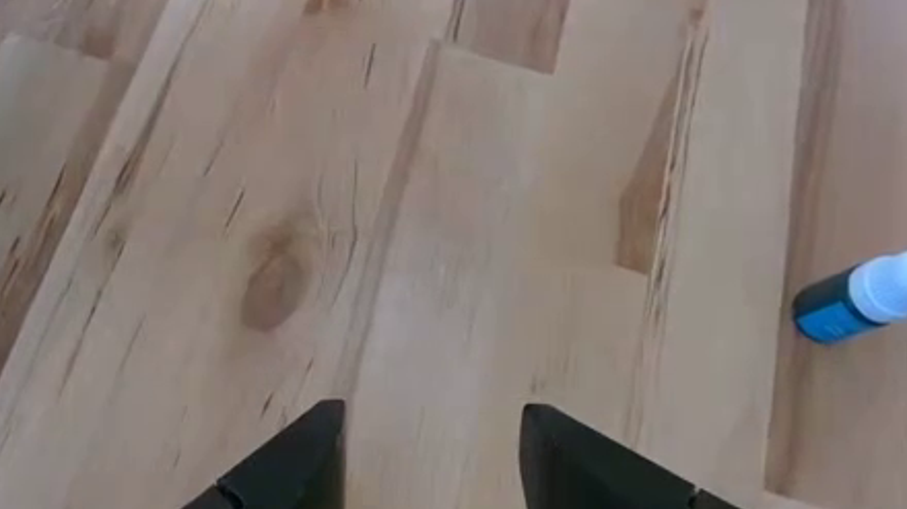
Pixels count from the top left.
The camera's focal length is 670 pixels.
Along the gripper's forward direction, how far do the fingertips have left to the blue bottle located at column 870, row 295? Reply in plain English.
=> The gripper's remaining advance to be level with the blue bottle located at column 870, row 295 is 8.0 cm.
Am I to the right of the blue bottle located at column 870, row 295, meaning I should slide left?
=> No.
